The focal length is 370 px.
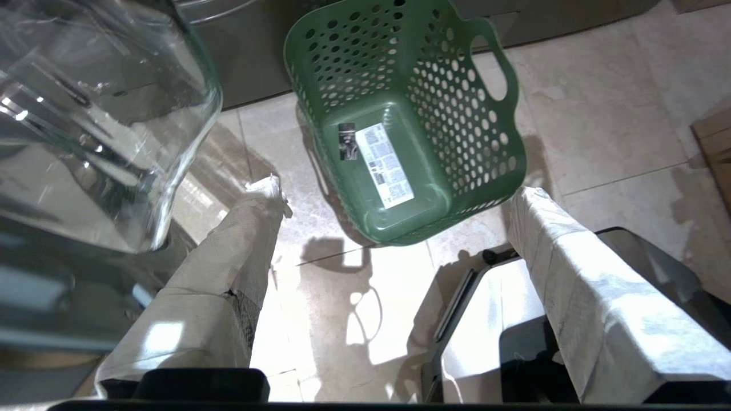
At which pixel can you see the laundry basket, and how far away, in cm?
(457, 115), 68.6 cm

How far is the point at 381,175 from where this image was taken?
0.825 metres

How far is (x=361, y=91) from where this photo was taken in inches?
31.91

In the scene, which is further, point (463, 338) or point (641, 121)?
point (641, 121)

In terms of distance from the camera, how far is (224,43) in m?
0.633

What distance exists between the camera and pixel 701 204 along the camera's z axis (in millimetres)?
849

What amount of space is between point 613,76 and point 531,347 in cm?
73.6

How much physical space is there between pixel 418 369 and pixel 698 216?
730mm

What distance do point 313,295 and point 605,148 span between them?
749 millimetres

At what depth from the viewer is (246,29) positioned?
0.622m

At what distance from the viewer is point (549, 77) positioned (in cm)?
89.1

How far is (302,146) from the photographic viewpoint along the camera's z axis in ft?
2.736

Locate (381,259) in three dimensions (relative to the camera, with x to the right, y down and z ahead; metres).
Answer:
(0.034, 0.104, 0.792)

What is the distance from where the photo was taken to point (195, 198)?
795mm

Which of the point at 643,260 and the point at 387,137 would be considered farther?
the point at 387,137

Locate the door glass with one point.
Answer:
[102, 115]

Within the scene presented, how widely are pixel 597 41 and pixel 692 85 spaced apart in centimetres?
25.3

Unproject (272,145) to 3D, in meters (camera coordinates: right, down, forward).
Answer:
(-0.207, -0.146, 0.832)
